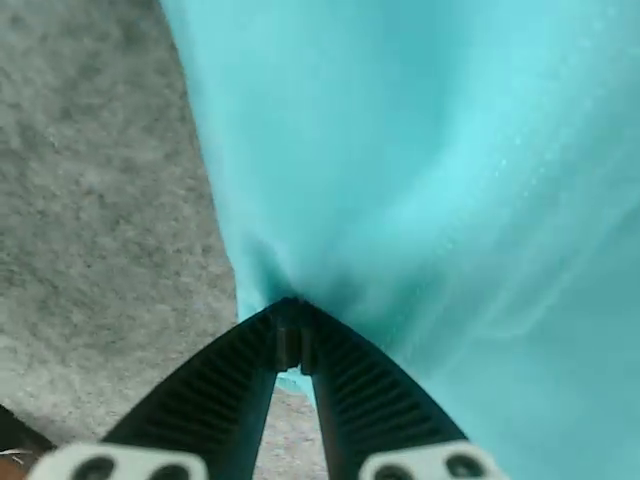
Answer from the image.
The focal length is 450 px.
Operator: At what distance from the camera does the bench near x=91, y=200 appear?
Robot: 11.8 centimeters from the camera.
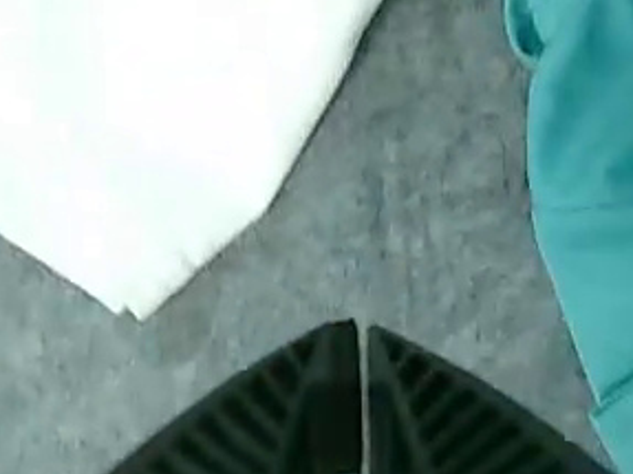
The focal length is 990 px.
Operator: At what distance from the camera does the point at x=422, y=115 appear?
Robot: 26.6 centimeters from the camera.
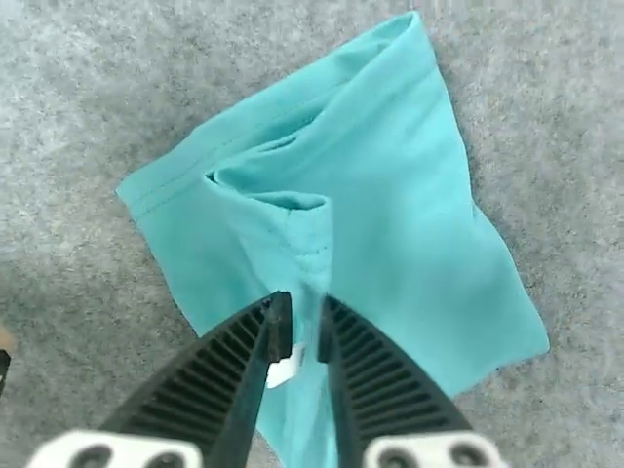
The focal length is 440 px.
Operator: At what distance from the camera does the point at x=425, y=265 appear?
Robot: 19.8 centimeters from the camera.
